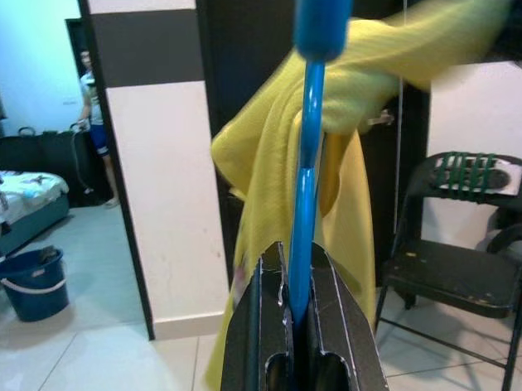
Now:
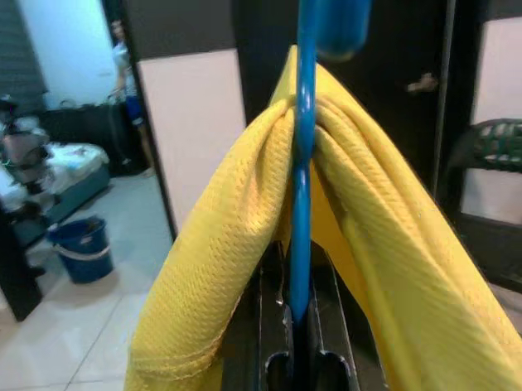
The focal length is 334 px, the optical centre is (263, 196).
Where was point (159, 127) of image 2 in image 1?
[125, 155]
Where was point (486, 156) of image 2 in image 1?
[440, 185]
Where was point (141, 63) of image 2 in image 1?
[107, 91]
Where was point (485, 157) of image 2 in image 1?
[440, 187]
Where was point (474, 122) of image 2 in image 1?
[427, 155]
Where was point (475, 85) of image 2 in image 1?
[426, 121]
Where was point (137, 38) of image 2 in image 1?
[104, 65]
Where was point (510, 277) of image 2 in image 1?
[467, 300]
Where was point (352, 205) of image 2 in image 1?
moved
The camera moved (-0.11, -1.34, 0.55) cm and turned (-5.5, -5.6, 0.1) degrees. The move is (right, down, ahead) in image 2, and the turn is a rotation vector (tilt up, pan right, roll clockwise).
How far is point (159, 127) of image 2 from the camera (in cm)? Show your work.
Match in image 1: (125, 155)
Lens distortion: small
Corrected for the turn = (125, 155) rotated by (5.5, 5.6, -0.1) degrees = (160, 124)
Parallax in y = 124 − 127 = -3 px, too small to triangulate
Depth by eye ≈ 103.8 cm
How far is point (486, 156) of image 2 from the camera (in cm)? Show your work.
Match in image 1: (440, 185)
Lens distortion: small
Corrected for the turn = (440, 185) rotated by (5.5, 5.6, -0.1) degrees = (486, 151)
Parallax in y = 151 − 156 = -5 px, too small to triangulate
Depth by eye ≈ 97.5 cm
